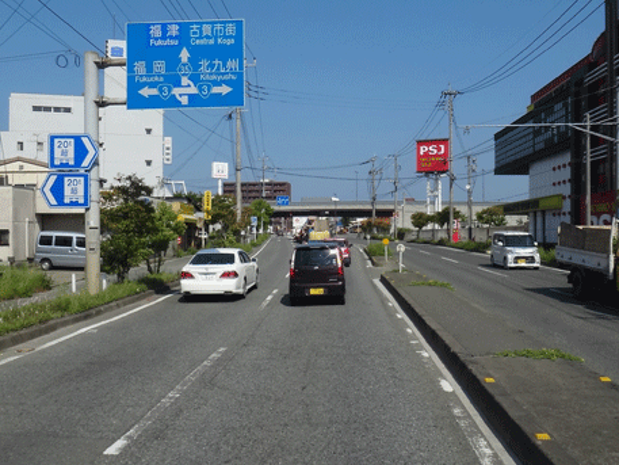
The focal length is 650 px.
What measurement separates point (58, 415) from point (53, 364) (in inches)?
121

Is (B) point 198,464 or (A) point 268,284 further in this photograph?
(A) point 268,284

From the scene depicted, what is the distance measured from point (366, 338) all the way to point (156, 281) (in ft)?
41.7

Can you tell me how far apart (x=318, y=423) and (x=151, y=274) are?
64.5 ft

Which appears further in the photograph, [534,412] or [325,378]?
[325,378]

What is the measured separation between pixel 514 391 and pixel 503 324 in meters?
5.34

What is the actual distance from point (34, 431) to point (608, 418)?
5124mm

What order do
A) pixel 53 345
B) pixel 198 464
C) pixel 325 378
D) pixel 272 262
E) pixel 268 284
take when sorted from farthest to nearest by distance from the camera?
pixel 272 262 > pixel 268 284 > pixel 53 345 > pixel 325 378 > pixel 198 464

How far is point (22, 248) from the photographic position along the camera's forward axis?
38.1m

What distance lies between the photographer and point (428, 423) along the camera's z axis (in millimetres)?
6185

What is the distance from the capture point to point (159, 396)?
729cm

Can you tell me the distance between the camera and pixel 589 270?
55.6 ft

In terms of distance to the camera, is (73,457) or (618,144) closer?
(73,457)

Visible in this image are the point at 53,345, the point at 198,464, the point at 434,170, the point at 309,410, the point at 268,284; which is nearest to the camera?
the point at 198,464

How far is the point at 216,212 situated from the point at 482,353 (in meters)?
41.3

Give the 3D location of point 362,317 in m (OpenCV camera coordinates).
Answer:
(1.18, 1.91, 14.58)

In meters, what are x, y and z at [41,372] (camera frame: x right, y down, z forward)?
(-3.60, 1.87, 8.77)

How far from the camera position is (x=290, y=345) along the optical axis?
35.7 ft

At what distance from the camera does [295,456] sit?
524 centimetres

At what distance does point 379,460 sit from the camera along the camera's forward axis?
513cm

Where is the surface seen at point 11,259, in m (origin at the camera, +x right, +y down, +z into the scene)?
(-16.40, 1.50, 36.08)

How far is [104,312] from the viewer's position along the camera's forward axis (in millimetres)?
15833

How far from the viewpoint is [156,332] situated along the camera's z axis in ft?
41.0
